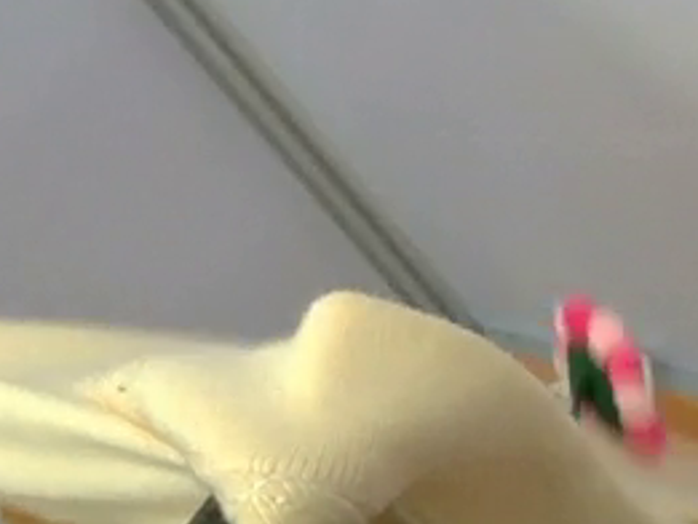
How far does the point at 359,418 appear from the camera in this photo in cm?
12.5

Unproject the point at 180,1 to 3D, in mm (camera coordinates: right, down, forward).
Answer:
(-127, -194, 878)

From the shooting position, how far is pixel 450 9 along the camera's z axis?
27.34 inches

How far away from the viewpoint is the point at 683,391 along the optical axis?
835mm

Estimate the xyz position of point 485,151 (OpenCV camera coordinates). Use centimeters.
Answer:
(9.3, -7.4, 79.6)

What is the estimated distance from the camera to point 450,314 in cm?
105.5

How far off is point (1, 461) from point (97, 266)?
2.287 feet

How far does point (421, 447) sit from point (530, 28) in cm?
56.1

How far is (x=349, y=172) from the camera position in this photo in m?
0.960

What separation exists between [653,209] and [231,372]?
63.0cm

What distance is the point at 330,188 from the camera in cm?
97.6

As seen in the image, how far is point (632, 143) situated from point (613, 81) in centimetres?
5.0

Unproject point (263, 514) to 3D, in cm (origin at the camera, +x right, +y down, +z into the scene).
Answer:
(-0.9, 2.5, 11.3)

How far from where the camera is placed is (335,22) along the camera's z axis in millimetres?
785

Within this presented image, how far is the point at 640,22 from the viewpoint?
603mm

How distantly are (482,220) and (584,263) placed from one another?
0.086 m

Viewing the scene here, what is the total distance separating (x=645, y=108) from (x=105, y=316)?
44.2 cm

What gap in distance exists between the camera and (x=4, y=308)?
0.840m
